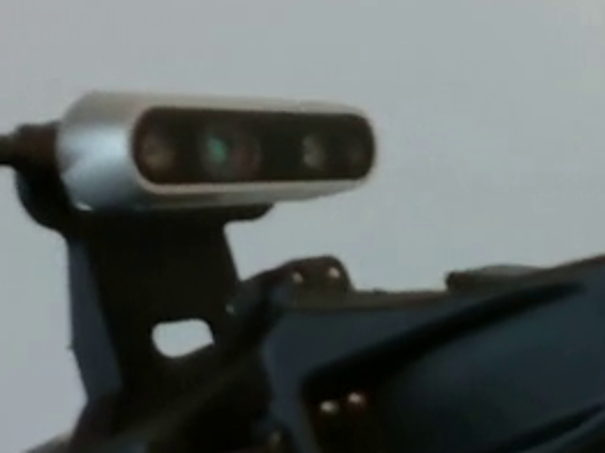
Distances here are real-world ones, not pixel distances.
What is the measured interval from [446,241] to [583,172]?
0.256 feet

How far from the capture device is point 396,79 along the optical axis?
65.2 cm

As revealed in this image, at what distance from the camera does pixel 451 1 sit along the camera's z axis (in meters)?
0.634

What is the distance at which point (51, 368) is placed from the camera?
2.522 feet

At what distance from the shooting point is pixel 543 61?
62.2 centimetres

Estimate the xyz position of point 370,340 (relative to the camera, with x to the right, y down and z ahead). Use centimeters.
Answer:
(1.1, 1.9, 22.8)

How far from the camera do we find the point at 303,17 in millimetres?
665

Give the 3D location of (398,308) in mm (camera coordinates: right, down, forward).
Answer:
(16, 13, 228)

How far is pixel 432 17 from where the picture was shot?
0.639 metres

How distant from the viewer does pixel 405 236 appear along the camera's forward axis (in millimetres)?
677

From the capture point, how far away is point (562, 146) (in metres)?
0.629

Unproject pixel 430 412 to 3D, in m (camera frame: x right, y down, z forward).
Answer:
(0.021, 0.031, 0.231)

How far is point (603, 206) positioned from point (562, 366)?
423 mm

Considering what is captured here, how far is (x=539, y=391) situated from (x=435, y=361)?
0.018 metres

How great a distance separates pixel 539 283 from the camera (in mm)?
223
